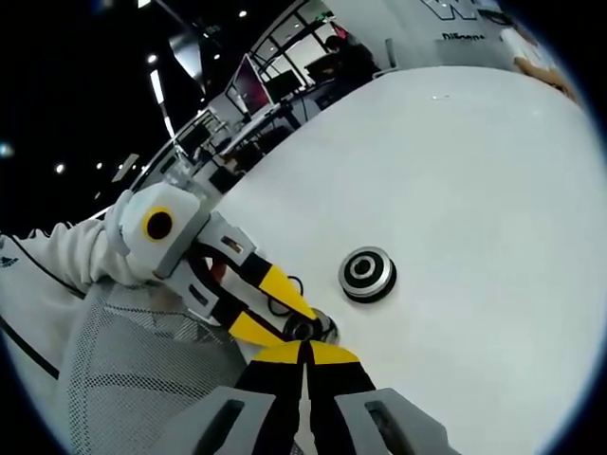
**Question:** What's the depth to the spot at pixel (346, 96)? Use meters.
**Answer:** 0.633 m

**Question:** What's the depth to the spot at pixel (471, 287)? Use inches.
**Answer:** 4.0 in

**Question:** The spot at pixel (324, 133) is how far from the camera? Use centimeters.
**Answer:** 43.7 cm

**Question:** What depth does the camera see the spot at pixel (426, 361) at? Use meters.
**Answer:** 0.093 m

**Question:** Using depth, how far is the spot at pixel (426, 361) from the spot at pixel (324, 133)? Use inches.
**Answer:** 19.0 in

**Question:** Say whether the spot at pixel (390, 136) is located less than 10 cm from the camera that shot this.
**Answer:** nope

